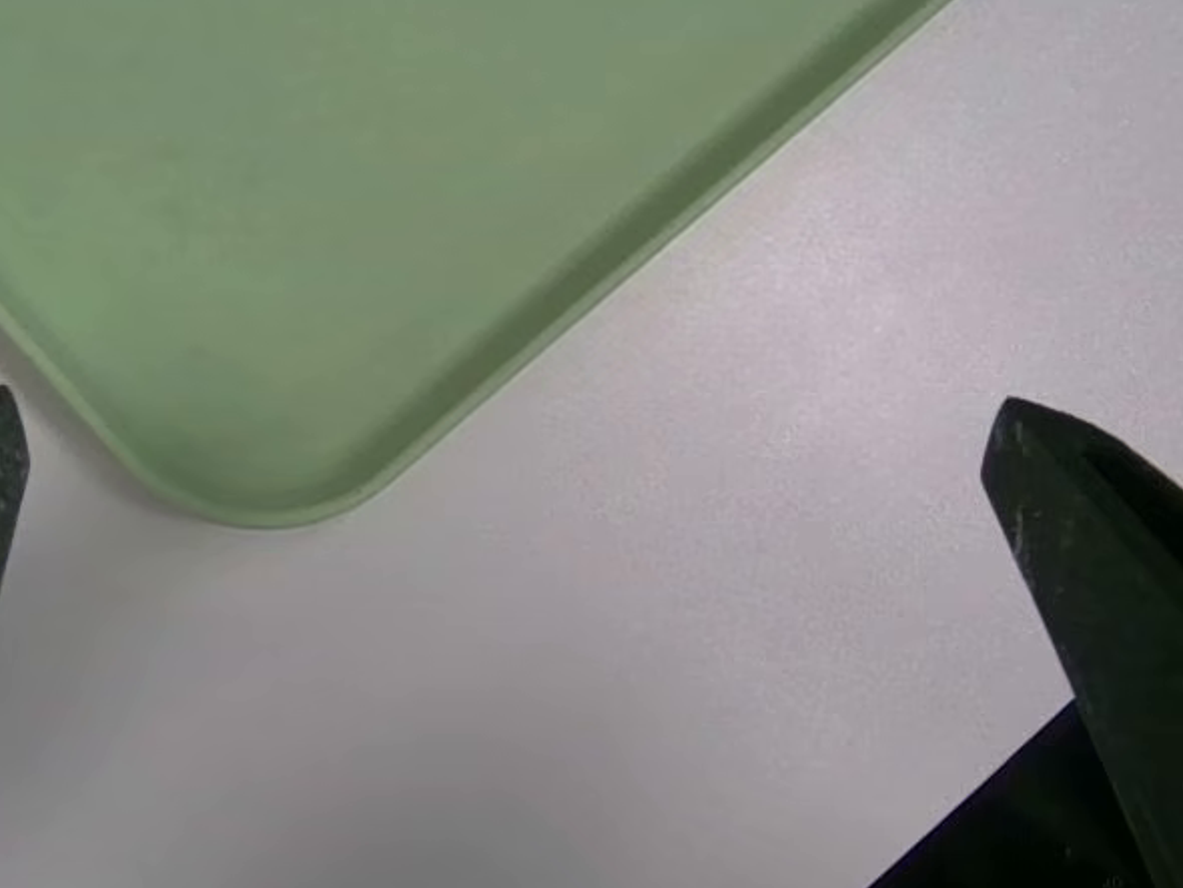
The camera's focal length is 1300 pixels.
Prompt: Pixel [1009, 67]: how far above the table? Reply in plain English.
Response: Measured up from the table, pixel [1009, 67] is at 0.00 m.

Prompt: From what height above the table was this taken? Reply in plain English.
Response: The lens's height over the table is 0.25 m.

